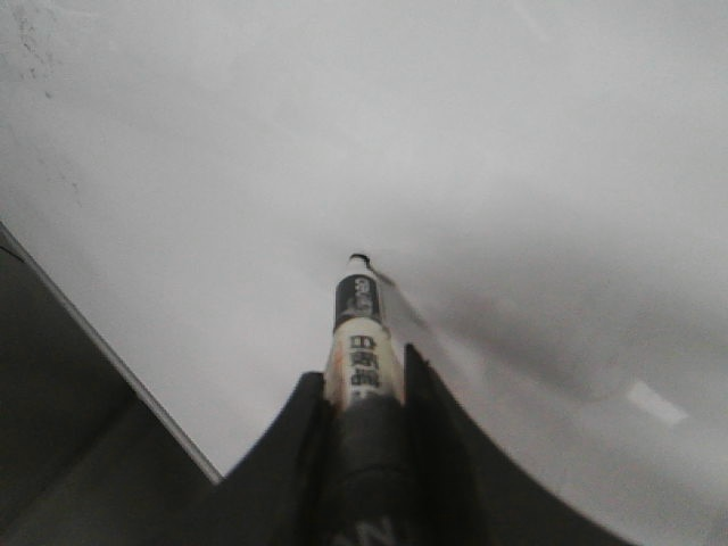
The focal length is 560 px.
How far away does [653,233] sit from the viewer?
13.3 cm

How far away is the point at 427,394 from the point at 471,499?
0.03m

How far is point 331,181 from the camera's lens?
0.672ft

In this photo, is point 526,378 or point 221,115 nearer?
point 526,378

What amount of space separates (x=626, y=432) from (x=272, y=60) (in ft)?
0.55

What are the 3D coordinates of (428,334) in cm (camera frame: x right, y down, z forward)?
(2.4, 2.7, 20.0)

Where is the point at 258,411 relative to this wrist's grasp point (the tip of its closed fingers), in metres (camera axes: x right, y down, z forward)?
(-0.061, 0.054, 0.202)

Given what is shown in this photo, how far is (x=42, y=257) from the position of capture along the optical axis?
1.695ft

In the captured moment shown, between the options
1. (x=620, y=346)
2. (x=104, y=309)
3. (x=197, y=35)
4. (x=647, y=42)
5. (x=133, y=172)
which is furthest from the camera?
(x=104, y=309)

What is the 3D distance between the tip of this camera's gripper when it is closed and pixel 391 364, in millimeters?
11

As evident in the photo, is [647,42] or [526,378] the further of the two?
[526,378]

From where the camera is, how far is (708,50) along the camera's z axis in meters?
0.11

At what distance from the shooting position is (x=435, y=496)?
7.4 centimetres

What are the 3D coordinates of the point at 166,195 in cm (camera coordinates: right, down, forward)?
(-10.3, -3.4, 29.8)

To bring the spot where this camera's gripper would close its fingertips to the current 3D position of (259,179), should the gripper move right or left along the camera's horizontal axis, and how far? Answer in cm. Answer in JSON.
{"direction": "left", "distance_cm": 4.5}

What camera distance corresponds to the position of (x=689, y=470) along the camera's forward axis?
0.486 ft

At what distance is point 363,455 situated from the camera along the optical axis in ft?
0.26

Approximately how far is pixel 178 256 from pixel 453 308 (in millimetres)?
186

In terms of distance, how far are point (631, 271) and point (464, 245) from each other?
49mm

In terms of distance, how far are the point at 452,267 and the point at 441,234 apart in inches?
0.45

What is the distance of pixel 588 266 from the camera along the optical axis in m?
0.15

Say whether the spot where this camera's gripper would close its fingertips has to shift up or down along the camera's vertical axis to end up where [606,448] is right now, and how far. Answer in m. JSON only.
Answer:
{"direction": "down", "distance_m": 0.023}

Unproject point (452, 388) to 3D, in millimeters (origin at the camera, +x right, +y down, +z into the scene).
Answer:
(33, 46, 201)

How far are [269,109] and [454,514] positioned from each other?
177 mm

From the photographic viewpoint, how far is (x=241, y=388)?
0.32 m

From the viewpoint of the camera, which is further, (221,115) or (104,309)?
(104,309)

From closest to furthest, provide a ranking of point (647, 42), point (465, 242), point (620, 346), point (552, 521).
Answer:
point (552, 521) → point (647, 42) → point (620, 346) → point (465, 242)
